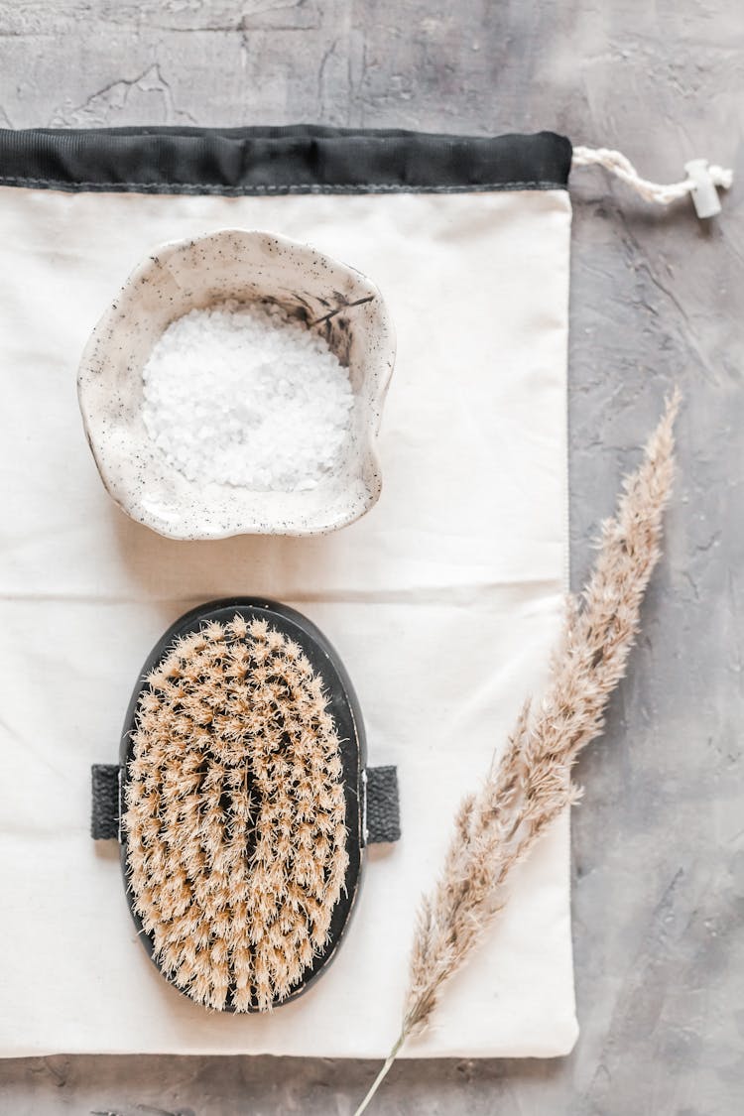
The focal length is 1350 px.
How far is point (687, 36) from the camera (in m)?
0.462
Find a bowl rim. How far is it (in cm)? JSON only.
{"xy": [374, 398], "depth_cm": 41.1}
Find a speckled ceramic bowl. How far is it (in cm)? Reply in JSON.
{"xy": [200, 289], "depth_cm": 42.5}
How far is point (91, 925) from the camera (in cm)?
43.8
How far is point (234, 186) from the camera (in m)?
0.443
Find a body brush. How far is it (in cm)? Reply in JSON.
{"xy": [243, 804], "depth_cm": 40.8}
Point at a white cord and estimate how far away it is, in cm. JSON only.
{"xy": [656, 189], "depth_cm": 45.2}
